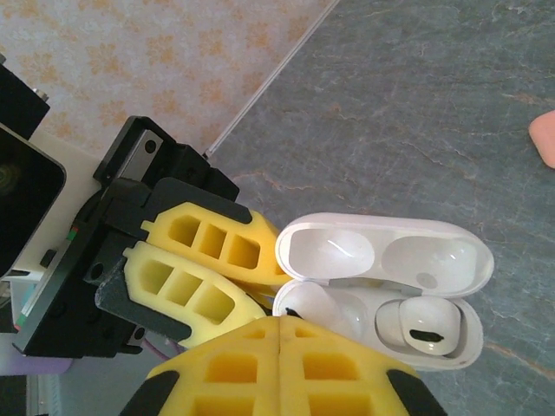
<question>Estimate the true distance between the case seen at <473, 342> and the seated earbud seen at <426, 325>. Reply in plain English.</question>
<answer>Approximately 1.5 centimetres.</answer>
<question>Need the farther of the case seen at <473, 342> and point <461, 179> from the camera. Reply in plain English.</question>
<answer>Point <461, 179>, by depth.</answer>
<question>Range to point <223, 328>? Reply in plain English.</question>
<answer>Looks like 10.7 centimetres.</answer>
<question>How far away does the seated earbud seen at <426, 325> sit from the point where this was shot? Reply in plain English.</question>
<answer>Around 9.2 centimetres.</answer>
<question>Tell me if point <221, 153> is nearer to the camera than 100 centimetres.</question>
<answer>Yes</answer>
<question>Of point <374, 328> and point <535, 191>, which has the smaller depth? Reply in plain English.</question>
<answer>Should be point <374, 328>.</answer>
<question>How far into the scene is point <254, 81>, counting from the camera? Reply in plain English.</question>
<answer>Looks like 71.7 centimetres.</answer>
